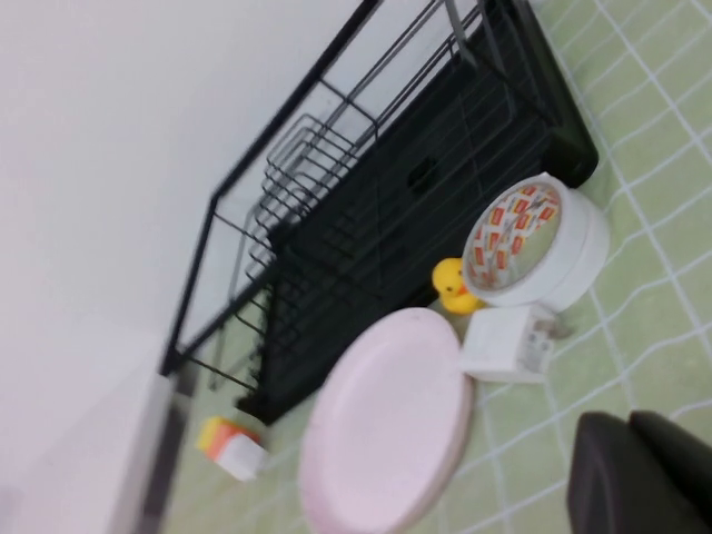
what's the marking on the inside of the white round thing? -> Small red and orange rectangular patches
Estimate how far from the lens the plate located at [384, 427] is. Answer in mm. Just the number. -> 502
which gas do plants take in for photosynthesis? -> Carbon dioxide
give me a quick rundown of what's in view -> A black wire rack with a dark base stands on a green tiled surface. In front of it are a pink plate, a small yellow duck, a small white block-like object and a white round container, with a blurry orange and white item off to the left. A dark gripper part shows at the bottom right.
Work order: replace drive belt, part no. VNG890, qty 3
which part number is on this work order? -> VNG890
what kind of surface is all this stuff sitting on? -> A green tiled surface with pale lines
